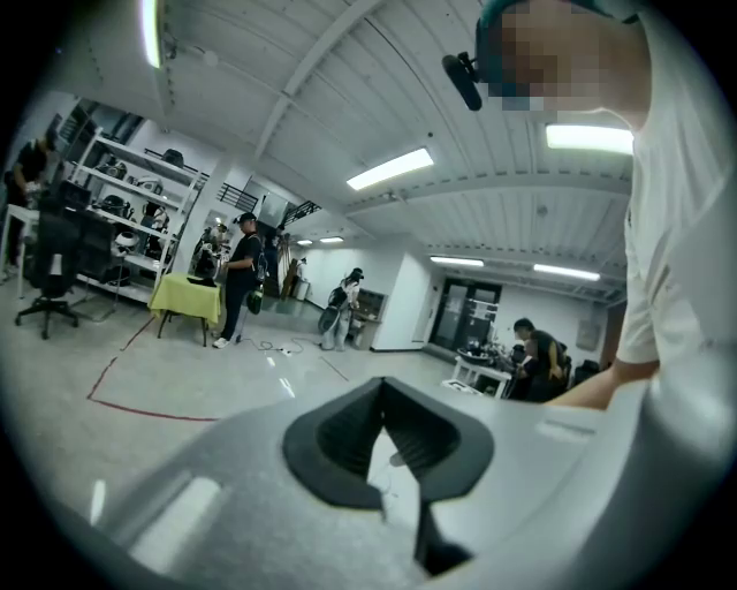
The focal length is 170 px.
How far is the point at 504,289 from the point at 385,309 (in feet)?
11.882

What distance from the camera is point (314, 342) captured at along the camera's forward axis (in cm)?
320.3

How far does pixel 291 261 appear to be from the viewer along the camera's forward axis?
5.002 m

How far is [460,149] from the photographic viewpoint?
1.518 m

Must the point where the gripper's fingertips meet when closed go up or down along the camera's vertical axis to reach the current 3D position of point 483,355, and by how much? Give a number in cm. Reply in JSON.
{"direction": "down", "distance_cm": 61.2}

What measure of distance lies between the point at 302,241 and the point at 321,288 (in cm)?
180.3

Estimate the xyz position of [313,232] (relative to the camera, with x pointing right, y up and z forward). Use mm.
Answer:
(-2052, 2091, 5516)

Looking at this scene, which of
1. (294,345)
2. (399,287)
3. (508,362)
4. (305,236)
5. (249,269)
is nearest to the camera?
(508,362)

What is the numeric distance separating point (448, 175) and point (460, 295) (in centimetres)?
392.2

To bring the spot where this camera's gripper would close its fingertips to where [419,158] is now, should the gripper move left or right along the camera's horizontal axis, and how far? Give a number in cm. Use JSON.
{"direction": "right", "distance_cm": 44.6}

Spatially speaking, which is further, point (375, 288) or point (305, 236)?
point (305, 236)

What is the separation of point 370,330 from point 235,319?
260.7 centimetres

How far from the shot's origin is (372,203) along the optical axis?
10.193ft

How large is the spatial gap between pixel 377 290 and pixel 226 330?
317.4cm

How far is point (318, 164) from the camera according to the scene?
2.441 metres

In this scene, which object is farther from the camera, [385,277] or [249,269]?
[385,277]

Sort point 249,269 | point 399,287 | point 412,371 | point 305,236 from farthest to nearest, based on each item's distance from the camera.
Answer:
point 305,236, point 399,287, point 412,371, point 249,269

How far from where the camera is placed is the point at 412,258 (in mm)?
4246

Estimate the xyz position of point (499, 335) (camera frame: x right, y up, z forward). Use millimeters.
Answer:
(3527, -1194, 4225)

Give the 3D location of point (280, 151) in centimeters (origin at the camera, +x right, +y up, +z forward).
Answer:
(-157.8, 239.4, 221.6)

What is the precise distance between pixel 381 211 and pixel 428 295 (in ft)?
9.076

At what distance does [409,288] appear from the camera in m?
4.335

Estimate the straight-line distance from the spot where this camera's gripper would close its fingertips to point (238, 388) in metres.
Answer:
1.816

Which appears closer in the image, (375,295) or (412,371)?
(412,371)

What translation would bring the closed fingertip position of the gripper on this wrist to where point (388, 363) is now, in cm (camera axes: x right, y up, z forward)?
(28.8, -139.7, 333.5)

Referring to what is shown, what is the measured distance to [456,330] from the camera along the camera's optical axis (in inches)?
196.39

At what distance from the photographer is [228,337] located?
71.07 inches
